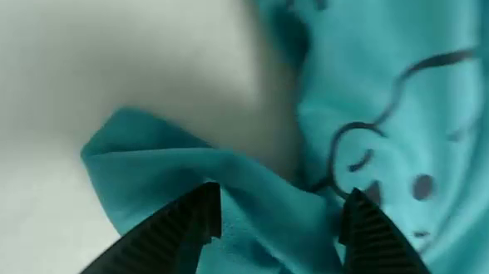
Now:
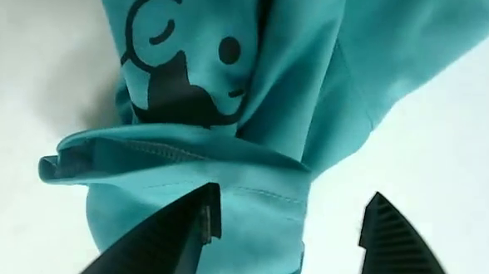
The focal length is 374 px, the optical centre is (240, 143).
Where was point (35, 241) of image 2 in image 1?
out of view
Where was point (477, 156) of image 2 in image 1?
out of view
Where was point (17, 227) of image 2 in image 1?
out of view
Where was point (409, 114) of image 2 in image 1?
out of view
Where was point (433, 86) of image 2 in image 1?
out of view
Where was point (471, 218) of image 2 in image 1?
out of view
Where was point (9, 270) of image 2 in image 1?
out of view
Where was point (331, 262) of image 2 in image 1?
out of view
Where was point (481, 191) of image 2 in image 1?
out of view
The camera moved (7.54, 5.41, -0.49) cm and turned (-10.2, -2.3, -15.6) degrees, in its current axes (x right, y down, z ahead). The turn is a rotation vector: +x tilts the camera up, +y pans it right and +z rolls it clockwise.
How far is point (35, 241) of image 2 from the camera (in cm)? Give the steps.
Match in image 1: out of view, so can't triangulate
Depth ≈ 19.1 cm
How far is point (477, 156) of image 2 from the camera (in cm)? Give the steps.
Match in image 1: out of view, so can't triangulate
Depth ≈ 19.6 cm
